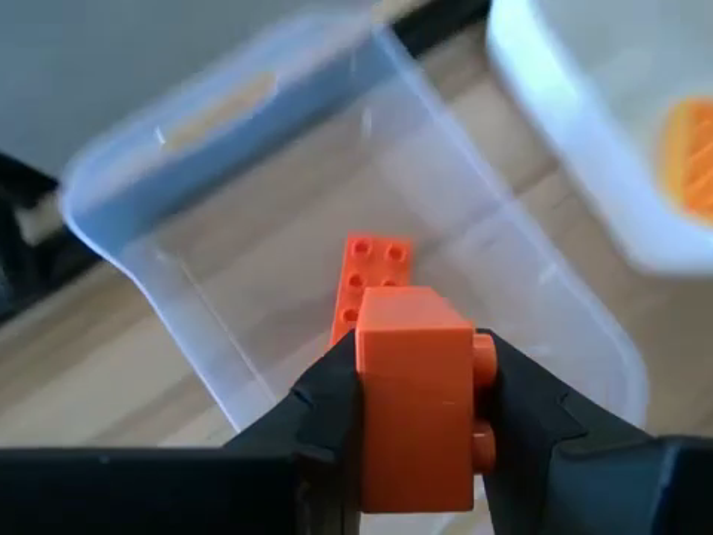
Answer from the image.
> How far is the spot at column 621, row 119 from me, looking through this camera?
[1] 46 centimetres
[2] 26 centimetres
2
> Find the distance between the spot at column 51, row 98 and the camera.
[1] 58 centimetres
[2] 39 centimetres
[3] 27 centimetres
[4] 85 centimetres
3
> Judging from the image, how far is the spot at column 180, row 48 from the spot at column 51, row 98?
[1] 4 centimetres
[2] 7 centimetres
2
